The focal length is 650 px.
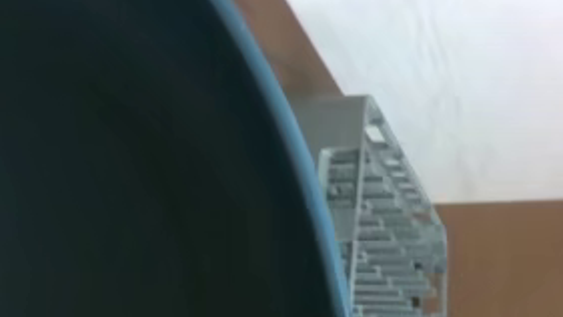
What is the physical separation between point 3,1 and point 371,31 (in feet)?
2.216

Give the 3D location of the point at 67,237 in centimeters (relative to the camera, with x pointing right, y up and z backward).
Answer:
(-4.2, -1.5, -13.4)

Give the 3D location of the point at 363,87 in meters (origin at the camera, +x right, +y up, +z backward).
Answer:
(0.114, 0.098, -0.888)

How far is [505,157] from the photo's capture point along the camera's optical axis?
102.6cm

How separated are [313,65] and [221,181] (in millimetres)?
704

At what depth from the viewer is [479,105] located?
0.889m

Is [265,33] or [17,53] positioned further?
[265,33]

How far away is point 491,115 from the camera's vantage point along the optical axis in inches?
35.97

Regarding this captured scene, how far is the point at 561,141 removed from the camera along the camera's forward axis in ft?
3.148

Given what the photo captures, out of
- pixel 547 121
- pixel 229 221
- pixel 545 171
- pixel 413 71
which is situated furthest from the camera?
pixel 545 171

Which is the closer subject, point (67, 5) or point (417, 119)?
point (67, 5)

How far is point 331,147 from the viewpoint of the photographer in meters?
0.668

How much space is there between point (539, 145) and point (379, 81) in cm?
30.3

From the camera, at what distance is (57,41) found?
0.126m

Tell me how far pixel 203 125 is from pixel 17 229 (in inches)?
1.95

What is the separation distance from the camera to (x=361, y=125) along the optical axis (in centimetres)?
66.6

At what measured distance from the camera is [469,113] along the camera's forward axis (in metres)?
0.915

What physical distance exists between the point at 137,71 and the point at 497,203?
117.8 centimetres

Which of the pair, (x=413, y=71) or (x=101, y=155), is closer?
(x=101, y=155)

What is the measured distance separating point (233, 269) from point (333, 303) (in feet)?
0.124

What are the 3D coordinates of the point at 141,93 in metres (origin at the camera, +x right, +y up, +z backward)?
(-0.025, 0.012, -0.121)

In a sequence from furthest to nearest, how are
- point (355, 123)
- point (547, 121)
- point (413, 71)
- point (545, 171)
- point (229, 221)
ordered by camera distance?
point (545, 171) > point (547, 121) > point (413, 71) > point (355, 123) > point (229, 221)

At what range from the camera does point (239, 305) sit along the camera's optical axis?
0.119 meters
